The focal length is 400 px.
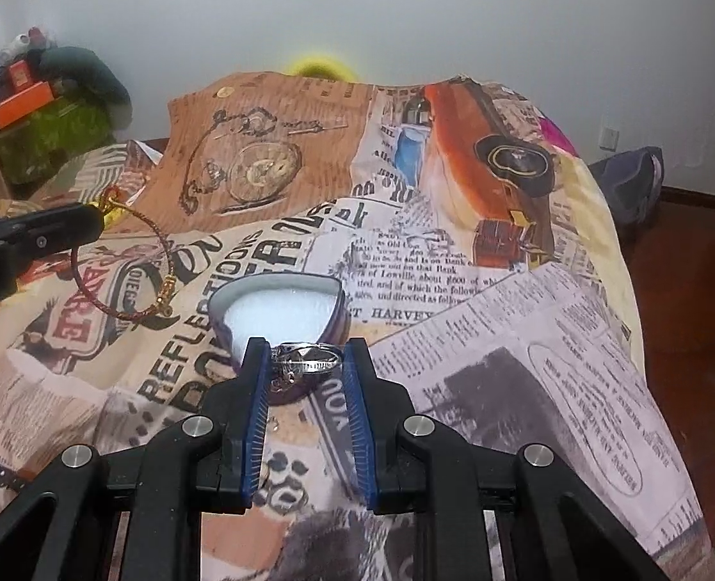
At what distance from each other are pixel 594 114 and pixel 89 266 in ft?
5.58

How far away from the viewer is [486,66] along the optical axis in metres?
1.23

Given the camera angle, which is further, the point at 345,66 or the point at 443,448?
the point at 345,66

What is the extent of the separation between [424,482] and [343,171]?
51.3 centimetres

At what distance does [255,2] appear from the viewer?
1.13 meters

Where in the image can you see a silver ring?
(309, 356)

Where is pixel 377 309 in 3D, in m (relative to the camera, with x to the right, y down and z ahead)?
(0.016, 0.015, 0.312)

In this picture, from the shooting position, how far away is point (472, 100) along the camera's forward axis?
690 millimetres

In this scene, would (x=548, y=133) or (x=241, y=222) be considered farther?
(x=548, y=133)

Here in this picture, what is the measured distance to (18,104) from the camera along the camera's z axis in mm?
967

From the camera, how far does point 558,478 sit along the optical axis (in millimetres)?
63

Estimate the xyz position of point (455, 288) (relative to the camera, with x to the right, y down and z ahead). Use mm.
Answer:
(81, 0, 321)

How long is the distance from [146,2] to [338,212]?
1.50 meters

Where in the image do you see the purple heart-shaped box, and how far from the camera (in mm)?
[278, 308], 289 mm

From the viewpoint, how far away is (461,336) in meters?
0.29

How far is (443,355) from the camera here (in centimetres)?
27.2

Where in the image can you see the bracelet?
[120, 272]

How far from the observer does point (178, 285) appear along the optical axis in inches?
14.54

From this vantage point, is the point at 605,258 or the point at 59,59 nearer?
the point at 605,258

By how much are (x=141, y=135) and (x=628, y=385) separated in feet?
6.45

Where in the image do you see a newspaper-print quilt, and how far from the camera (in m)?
(505, 343), 0.273 m
